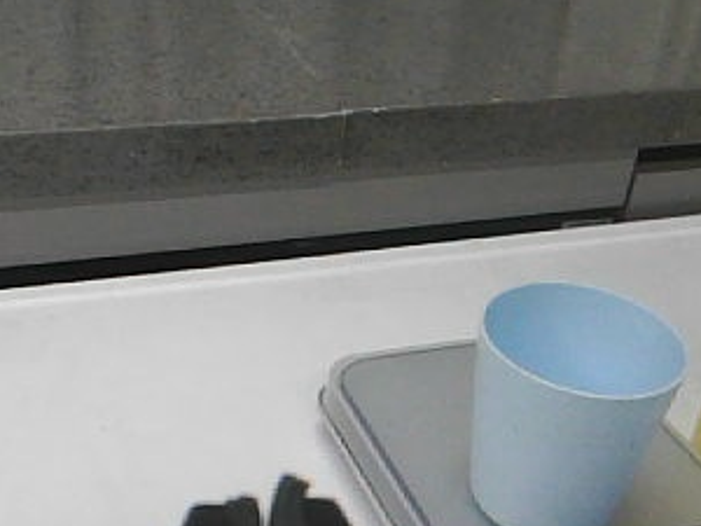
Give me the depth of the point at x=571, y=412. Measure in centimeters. Around 40.9cm.
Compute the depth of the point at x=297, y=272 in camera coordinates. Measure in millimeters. Around 690mm.
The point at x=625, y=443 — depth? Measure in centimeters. Around 42.0cm.
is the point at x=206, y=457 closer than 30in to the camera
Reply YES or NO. YES.
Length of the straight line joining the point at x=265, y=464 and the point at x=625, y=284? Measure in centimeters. Around 28.8cm.
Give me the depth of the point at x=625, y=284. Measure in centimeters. Around 71.8cm.
